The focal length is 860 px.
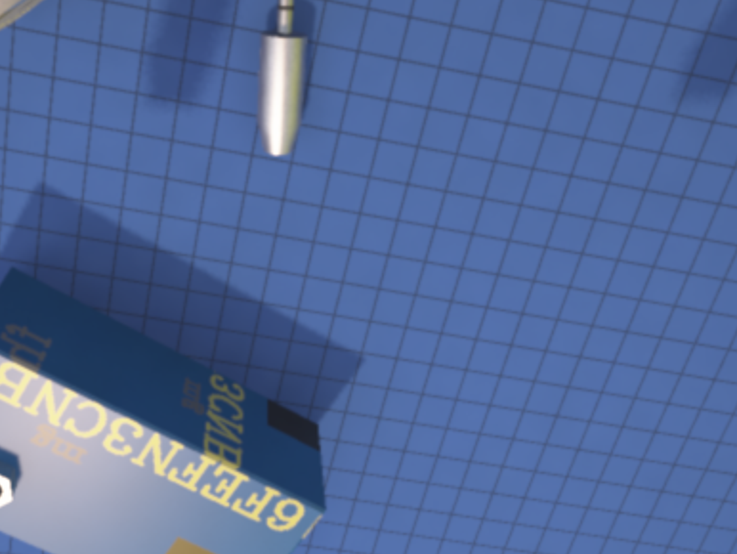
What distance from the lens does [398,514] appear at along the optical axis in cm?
25.6

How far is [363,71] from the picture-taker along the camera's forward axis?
198 mm

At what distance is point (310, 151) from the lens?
205 millimetres

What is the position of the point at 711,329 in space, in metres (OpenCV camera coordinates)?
(0.090, 0.014, 0.239)

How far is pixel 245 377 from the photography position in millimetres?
230

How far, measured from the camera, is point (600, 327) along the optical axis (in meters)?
0.235

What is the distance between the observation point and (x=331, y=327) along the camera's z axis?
0.227m

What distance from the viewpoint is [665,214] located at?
0.731 ft

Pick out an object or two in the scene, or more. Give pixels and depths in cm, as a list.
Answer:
- box (119, 453): 19.4 cm
- plug (281, 75): 18.6 cm

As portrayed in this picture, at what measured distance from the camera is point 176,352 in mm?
223

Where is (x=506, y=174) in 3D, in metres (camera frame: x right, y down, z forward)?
(0.033, -0.025, 0.213)
